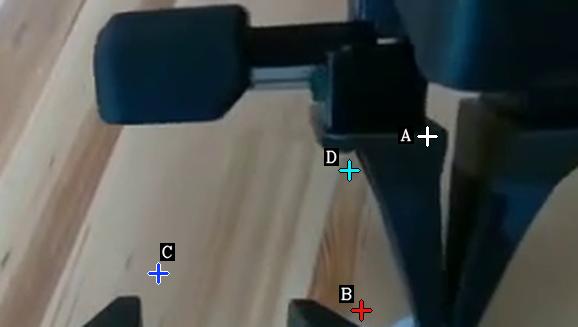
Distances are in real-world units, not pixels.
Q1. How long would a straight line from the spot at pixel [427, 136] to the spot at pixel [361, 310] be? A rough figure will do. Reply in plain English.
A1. Between the spot at pixel [427, 136] and the spot at pixel [361, 310], the distance is 0.07 meters.

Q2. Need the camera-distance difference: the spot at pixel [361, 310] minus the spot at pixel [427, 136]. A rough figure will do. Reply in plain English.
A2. The spot at pixel [361, 310] sits deeper in the scene than the spot at pixel [427, 136], by 0.05 meters.

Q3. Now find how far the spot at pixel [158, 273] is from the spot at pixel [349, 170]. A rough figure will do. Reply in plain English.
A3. Measured in 3D, the distance from the spot at pixel [349, 170] to the spot at pixel [158, 273] is 0.08 meters.

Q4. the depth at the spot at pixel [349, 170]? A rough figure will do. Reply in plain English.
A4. In camera coordinates, the spot at pixel [349, 170] has a depth of 0.24 meters.

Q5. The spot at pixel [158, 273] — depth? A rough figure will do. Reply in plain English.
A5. The spot at pixel [158, 273] is at a depth of 0.22 meters.

